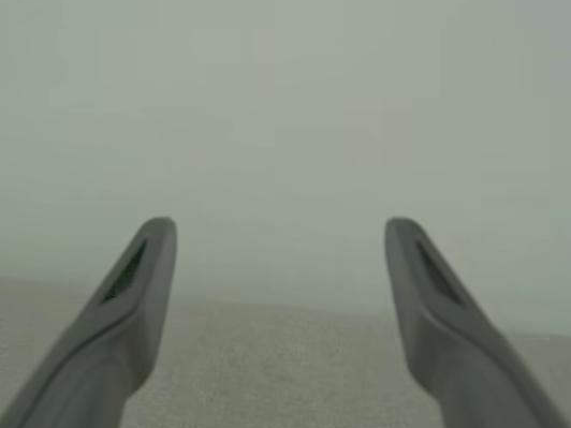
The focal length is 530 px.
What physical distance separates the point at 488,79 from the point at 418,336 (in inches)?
19.91

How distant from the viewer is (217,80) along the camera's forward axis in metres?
0.57

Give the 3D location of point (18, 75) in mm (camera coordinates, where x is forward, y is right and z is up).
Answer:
(600, -314, 163)

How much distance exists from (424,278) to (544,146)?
523mm

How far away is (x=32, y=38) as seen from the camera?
581 millimetres

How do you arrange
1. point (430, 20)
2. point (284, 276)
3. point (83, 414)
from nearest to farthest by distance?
point (83, 414)
point (430, 20)
point (284, 276)

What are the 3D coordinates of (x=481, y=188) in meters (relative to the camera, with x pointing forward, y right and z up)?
(0.570, 0.210, 0.028)

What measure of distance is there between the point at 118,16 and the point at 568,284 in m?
0.58

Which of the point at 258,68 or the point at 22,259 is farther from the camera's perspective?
the point at 22,259

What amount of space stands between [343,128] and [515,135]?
177 mm

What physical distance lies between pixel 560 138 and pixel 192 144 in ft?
1.29

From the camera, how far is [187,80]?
1.882ft

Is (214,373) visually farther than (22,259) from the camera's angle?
No

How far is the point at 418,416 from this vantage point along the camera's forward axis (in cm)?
34.2

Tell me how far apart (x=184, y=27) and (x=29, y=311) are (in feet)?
1.06

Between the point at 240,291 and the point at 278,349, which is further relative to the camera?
the point at 240,291

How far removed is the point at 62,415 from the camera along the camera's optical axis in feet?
0.21

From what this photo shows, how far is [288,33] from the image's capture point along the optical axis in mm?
542

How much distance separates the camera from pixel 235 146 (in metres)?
0.59

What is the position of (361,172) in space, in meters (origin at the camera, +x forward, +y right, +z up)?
(0.582, 0.082, 0.047)

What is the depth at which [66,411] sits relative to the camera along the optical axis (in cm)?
6.5

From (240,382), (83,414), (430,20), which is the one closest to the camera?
(83,414)

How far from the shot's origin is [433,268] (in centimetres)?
9.5
